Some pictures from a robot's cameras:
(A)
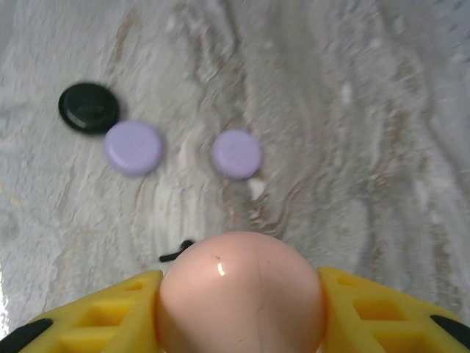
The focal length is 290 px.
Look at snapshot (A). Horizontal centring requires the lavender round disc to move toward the right.
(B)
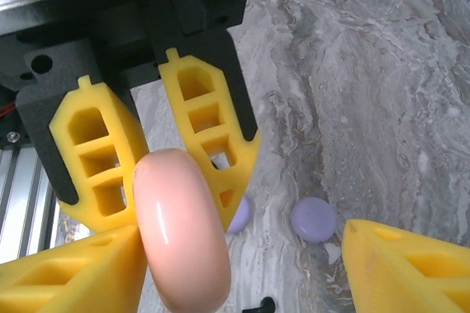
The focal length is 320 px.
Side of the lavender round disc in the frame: right.
